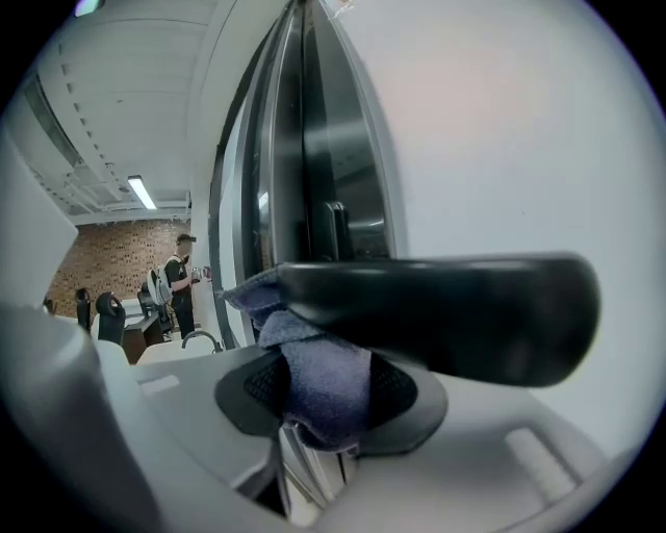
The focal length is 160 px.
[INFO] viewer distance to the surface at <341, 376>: 71mm.
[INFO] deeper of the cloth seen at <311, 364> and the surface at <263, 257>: The surface at <263, 257>.
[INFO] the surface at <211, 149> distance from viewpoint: 1368mm.
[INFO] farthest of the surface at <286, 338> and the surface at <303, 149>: The surface at <303, 149>.
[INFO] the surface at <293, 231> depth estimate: 127mm.
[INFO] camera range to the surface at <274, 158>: 120mm.
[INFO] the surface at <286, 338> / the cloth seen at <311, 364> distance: 19mm.
